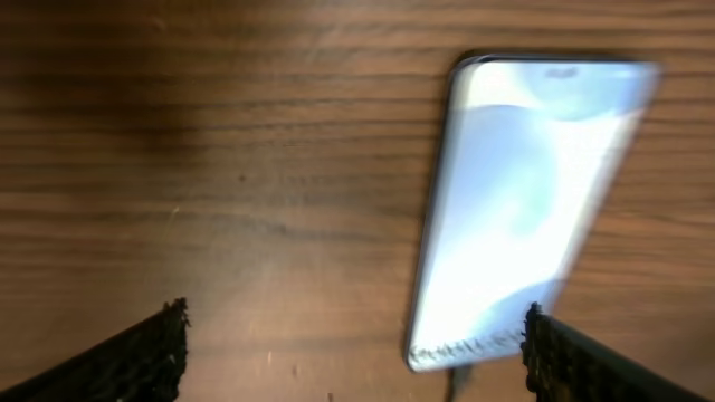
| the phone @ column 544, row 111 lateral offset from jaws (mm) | right: 67 |
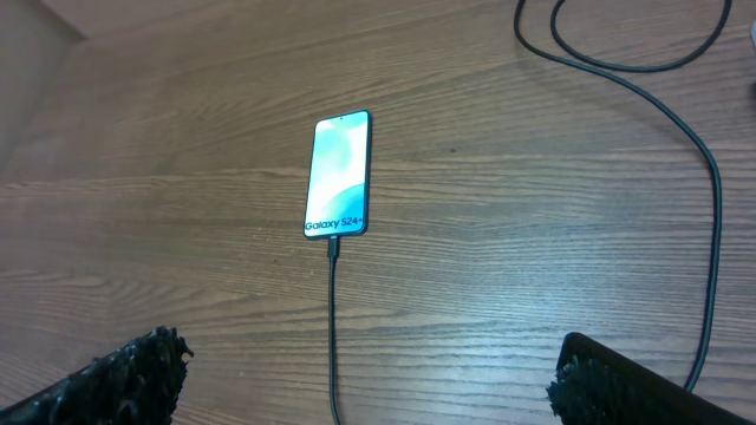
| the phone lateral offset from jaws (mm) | left: 43 |
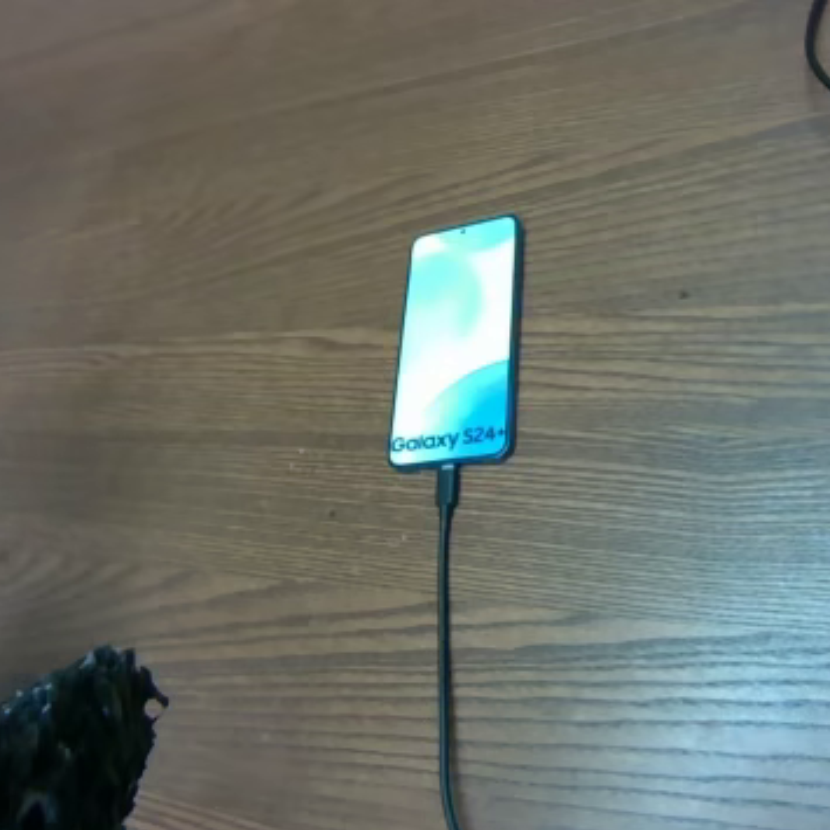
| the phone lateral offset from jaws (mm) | left: 40 |
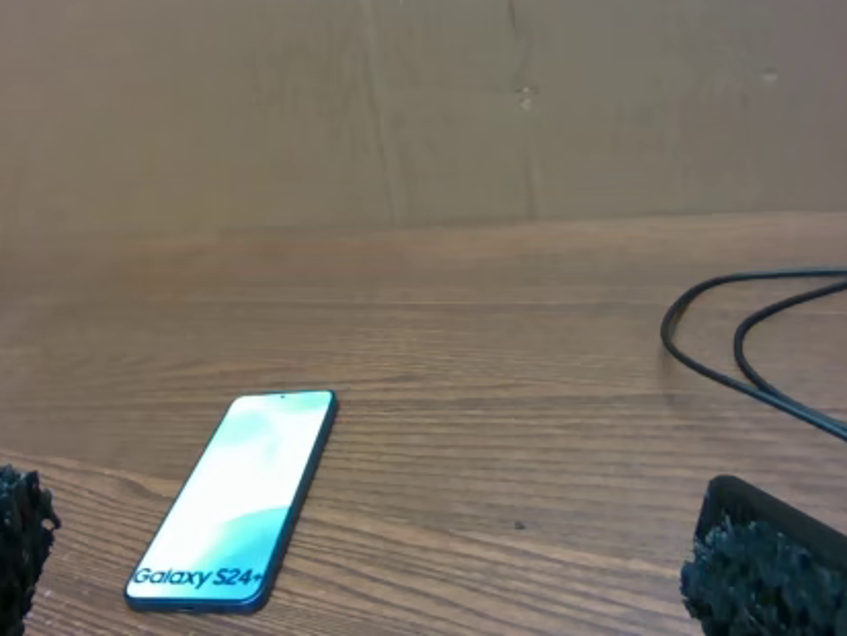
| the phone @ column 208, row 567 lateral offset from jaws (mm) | left: 84 |
